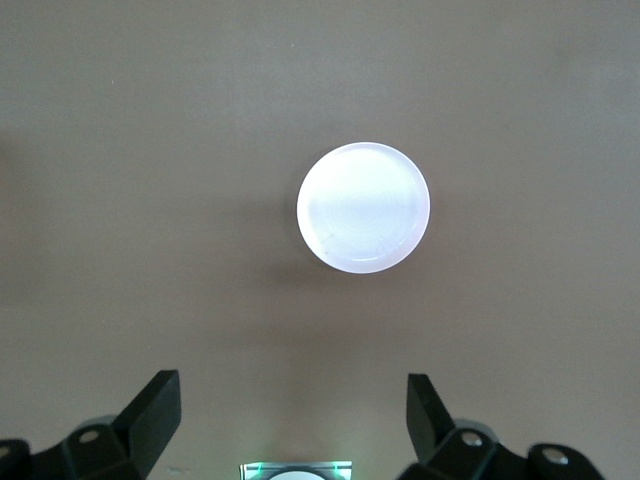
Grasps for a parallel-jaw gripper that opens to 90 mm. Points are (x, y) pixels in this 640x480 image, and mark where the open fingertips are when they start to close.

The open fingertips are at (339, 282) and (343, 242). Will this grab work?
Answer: Yes

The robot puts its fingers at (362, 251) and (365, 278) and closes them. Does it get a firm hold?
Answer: Yes

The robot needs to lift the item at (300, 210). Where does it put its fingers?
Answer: [[335, 271], [350, 253]]

